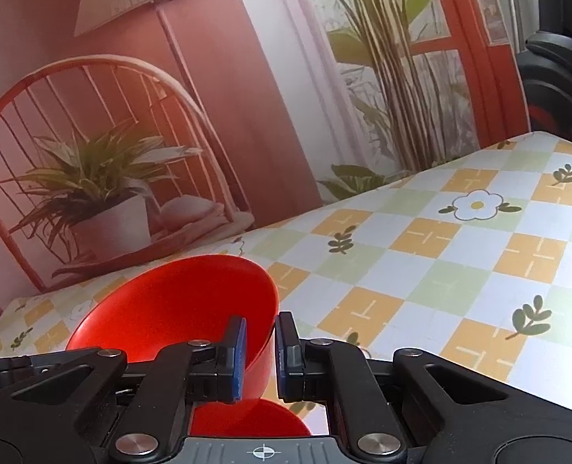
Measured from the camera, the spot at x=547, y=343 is 242 millimetres away.
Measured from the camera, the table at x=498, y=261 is 324 millimetres away.
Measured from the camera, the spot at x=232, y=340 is 111 millimetres away.
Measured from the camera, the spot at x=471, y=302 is 304 millimetres away.
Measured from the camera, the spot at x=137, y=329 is 197 millimetres away.
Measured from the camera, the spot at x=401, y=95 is 585 millimetres away.
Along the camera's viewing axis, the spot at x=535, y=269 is 299 millimetres out.
